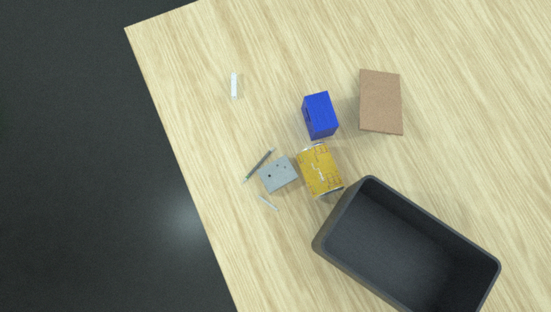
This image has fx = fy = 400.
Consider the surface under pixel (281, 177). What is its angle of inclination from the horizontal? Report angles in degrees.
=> 0 deg
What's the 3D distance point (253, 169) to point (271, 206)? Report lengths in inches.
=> 4 in
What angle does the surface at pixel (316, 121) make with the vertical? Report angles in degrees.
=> 89 deg
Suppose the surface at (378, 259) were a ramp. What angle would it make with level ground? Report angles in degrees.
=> 0 deg
